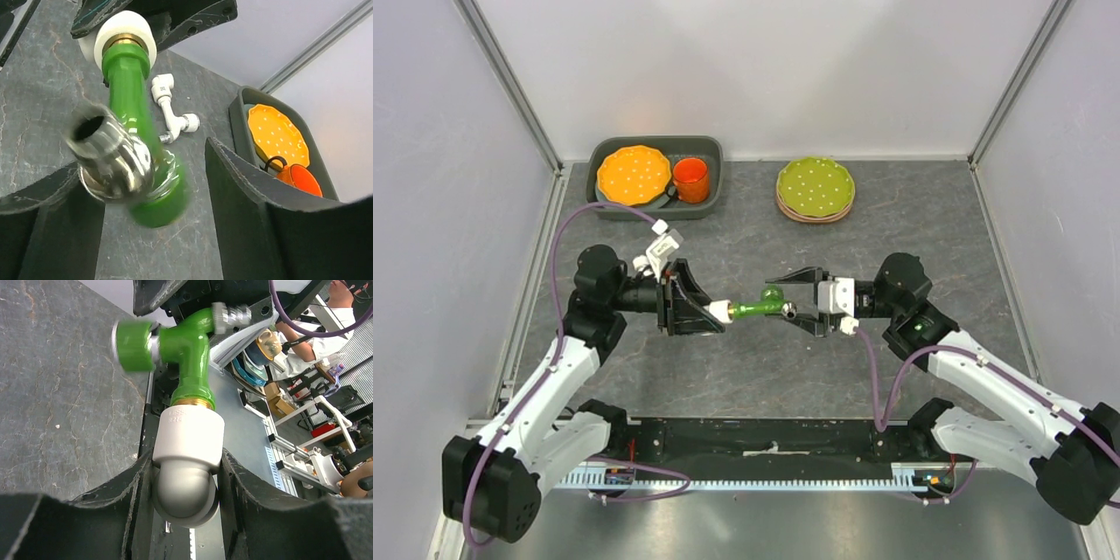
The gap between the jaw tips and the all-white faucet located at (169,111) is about 43.6 centimeters.
